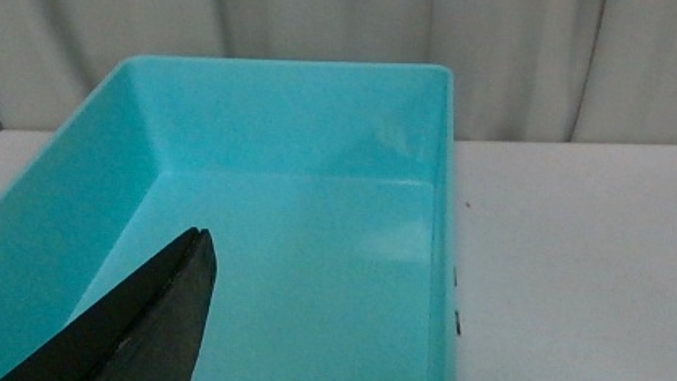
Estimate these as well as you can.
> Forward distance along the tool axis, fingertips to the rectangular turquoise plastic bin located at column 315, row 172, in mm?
338mm
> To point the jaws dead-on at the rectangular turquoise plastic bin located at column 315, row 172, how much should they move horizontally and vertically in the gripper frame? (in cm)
8.0cm left / 24.0cm down
